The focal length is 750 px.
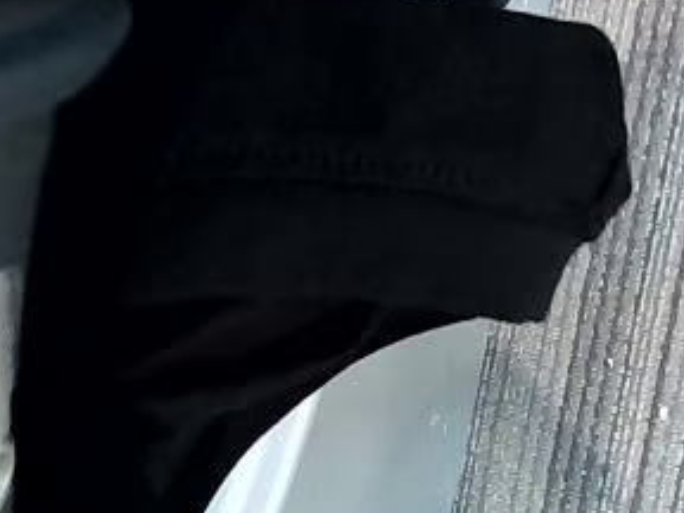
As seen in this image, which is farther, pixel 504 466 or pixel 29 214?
pixel 504 466

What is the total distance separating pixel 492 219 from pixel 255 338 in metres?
0.039

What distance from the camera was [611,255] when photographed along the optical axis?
1.170 ft

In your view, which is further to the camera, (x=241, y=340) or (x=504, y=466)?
(x=504, y=466)

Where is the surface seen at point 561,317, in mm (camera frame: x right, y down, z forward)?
(108, 29, 376)

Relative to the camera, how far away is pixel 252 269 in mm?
104

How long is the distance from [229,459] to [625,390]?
0.291 m

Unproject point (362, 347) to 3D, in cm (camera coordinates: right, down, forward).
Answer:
(0.3, 1.4, 12.1)

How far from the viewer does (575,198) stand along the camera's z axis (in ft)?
0.379

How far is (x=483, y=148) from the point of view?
0.361 ft

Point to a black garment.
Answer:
(364, 184)

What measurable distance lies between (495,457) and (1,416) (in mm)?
350

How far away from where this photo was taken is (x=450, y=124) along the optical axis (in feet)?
0.357

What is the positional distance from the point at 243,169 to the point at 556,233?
0.049 meters

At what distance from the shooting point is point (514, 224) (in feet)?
0.371

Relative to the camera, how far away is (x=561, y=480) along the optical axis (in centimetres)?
38.3

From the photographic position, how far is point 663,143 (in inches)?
13.31

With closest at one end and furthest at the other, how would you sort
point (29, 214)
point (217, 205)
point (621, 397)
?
point (29, 214) → point (217, 205) → point (621, 397)
